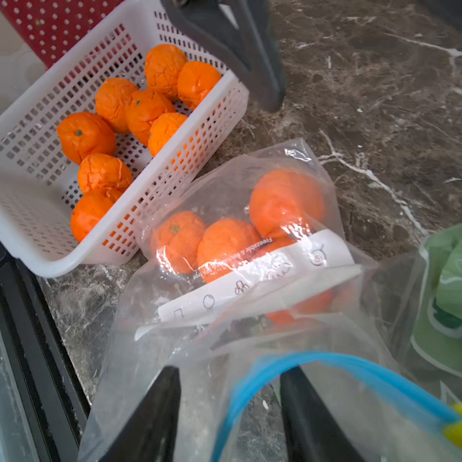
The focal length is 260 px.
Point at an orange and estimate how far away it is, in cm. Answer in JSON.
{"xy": [113, 95], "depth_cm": 36.6}
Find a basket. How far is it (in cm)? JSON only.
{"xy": [16, 170], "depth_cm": 36.1}
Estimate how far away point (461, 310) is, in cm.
22.1
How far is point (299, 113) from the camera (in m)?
0.37
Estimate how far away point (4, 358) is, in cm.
31.4
